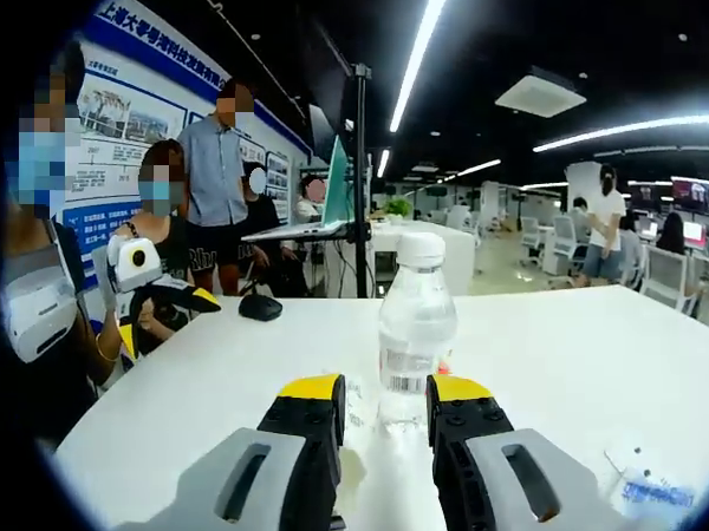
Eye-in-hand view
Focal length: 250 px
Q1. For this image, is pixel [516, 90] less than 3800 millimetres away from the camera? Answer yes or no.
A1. Yes

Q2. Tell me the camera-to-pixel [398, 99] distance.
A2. Approx. 2858 millimetres

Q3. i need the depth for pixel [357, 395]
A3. Approx. 258 millimetres

